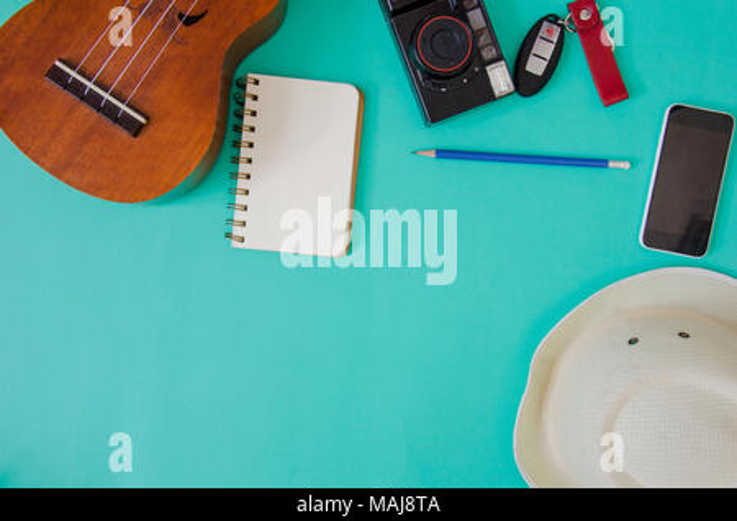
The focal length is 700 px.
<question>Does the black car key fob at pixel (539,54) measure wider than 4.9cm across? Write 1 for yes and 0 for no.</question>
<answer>0</answer>
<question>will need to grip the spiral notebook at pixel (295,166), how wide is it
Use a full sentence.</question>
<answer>The spiral notebook at pixel (295,166) is roughly 10.7cm across.</answer>
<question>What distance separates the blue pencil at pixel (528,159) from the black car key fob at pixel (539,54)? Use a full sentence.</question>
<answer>The Euclidean distance from the blue pencil at pixel (528,159) to the black car key fob at pixel (539,54) measures 9.1cm.</answer>
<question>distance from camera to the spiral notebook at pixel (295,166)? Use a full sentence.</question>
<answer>Looking through the camera, the spiral notebook at pixel (295,166) is about 60.8cm away.</answer>
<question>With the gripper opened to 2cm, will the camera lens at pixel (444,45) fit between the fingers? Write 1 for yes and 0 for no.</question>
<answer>0</answer>
